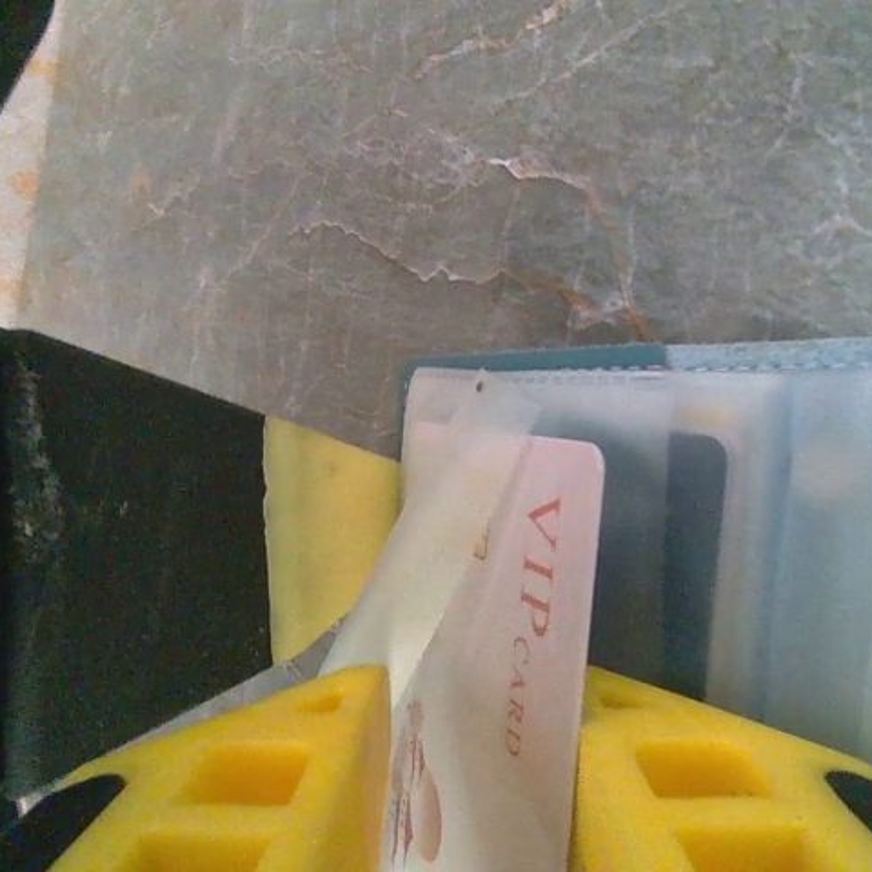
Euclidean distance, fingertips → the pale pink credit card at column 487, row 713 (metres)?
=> 0.01 m
